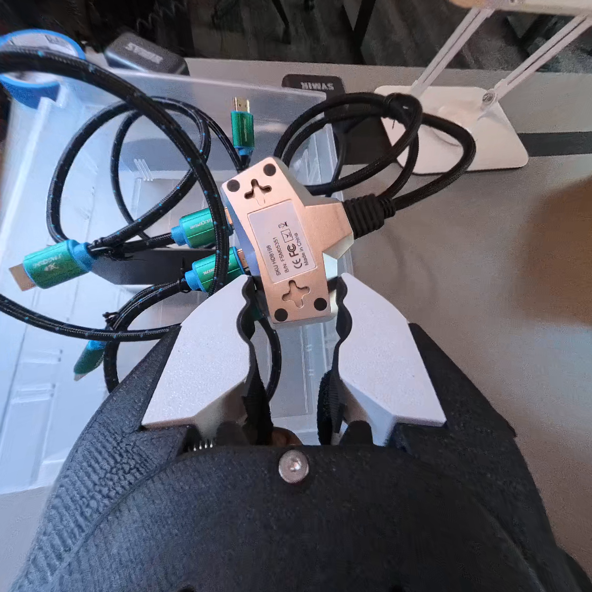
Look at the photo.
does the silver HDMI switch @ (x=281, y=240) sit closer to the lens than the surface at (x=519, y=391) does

yes

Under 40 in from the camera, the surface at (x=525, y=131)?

yes

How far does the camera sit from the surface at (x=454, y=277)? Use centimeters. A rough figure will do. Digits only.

30

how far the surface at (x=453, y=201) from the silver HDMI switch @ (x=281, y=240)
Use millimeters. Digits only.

325

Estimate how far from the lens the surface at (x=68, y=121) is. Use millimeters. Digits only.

189

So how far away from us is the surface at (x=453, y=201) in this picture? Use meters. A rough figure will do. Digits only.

0.34

